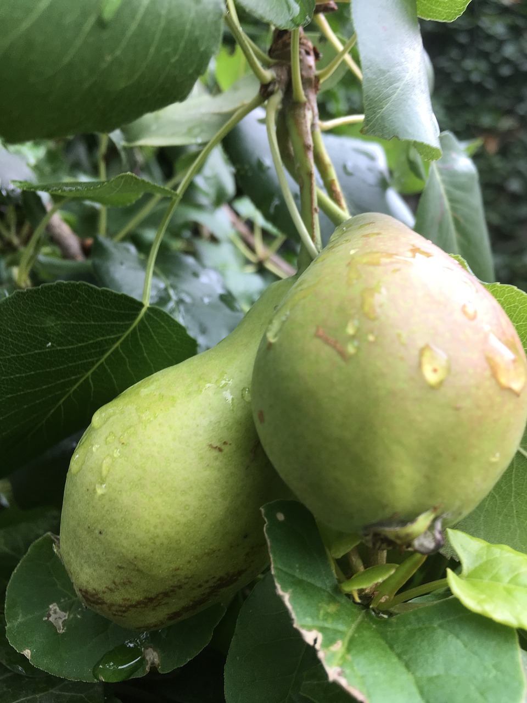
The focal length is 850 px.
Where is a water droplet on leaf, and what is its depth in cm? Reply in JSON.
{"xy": [119, 663], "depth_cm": 22.1}
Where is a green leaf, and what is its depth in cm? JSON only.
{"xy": [85, 630], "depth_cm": 22.7}
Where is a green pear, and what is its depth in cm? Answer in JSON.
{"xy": [172, 487], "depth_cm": 19.4}
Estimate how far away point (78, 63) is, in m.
0.181
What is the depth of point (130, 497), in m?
0.195
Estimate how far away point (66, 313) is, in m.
0.242
